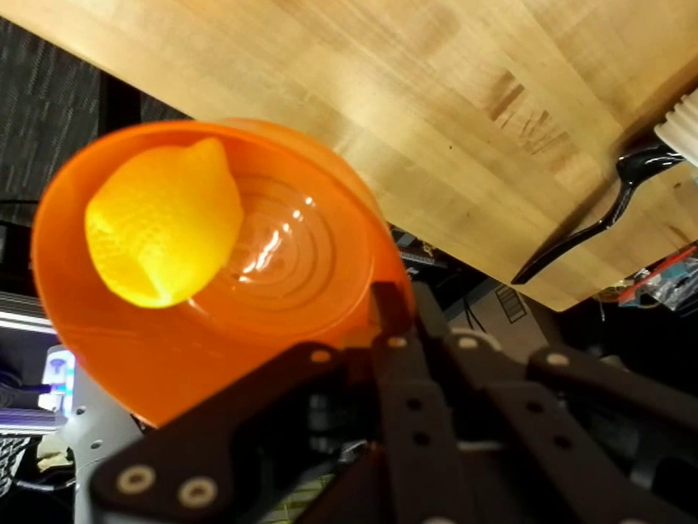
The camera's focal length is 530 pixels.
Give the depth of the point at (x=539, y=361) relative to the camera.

about 125 millimeters

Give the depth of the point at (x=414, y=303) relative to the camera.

about 158 millimeters

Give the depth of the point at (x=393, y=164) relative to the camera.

about 359 millimeters

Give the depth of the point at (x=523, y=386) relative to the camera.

about 106 millimeters

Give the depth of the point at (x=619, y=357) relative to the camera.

about 1035 millimeters

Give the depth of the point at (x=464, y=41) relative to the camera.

about 298 millimeters

